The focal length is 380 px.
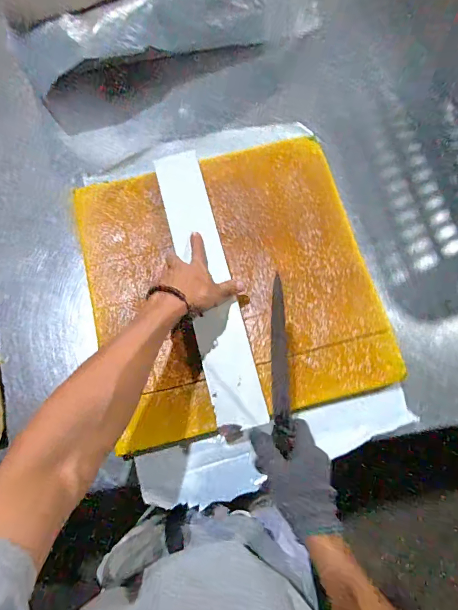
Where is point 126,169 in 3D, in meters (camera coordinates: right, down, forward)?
(-0.177, -0.233, 0.659)

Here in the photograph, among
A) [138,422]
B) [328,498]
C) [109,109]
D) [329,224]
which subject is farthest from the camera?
[109,109]

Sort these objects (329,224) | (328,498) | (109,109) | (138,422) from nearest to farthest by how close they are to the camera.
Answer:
(328,498) < (138,422) < (329,224) < (109,109)

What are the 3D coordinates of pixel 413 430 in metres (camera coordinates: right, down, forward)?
(0.268, 0.182, 0.557)

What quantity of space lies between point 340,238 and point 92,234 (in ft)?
1.31

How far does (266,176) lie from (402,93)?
0.34 m

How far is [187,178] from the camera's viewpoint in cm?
62.8

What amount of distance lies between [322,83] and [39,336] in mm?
710

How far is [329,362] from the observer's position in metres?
0.56

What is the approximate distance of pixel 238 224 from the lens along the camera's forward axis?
2.020ft

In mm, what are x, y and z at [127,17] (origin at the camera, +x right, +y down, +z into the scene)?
(-166, -471, 627)

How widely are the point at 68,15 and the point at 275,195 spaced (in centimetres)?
44.2

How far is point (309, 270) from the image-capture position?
0.59m

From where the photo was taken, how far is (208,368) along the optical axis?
1.778 ft

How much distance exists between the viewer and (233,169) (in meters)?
0.64

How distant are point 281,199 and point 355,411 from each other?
35.0cm

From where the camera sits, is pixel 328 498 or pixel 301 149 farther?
pixel 301 149

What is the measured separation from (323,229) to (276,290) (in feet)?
0.42

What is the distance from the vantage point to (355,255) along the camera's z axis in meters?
0.60

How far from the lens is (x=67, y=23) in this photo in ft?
2.02

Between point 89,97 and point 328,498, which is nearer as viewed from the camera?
point 328,498

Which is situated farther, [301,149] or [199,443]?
[301,149]

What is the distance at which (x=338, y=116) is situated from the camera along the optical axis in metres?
0.79
